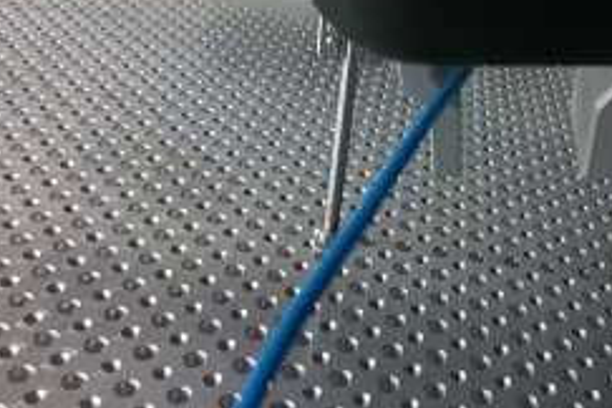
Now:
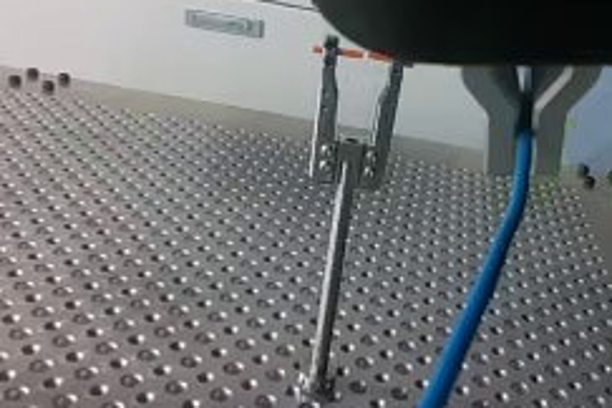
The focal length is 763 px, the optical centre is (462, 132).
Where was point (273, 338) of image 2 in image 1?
[288, 199]
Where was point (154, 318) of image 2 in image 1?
[179, 182]
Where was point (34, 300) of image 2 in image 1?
[67, 166]
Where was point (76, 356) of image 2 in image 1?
[112, 214]
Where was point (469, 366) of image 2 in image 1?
[466, 223]
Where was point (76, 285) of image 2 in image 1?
[104, 153]
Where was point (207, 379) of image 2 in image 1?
[232, 233]
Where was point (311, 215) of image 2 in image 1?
[316, 89]
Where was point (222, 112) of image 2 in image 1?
out of view
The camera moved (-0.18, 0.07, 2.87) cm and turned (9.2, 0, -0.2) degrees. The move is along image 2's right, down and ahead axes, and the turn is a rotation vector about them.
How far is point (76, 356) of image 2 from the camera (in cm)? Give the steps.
Match in image 1: (112, 214)
Lens distortion: small
Corrected for the turn = (112, 214) rotated by (-9.2, 0, 0.2) degrees = (101, 340)
Parallax in x = 101 − 76 = 25 px
Pixels from centre = 101 − 462 = -361 px
Depth = (focal length × move right − pixels from centre × move ahead) / parallax = (763 × (-0.18) − (-361) × 2.87) / 25 = (-137.34 − (-1036.07)) / 25 = 898.73 / 25 = 35.9 cm
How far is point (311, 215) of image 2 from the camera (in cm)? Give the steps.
Match in image 1: (316, 89)
Lens distortion: small
Corrected for the turn = (316, 89) rotated by (-9.2, 0, 0.2) degrees = (315, 211)
Parallax in x = 315 − 311 = 4 px, too small to triangulate
Depth by eye ≈ 54.7 cm
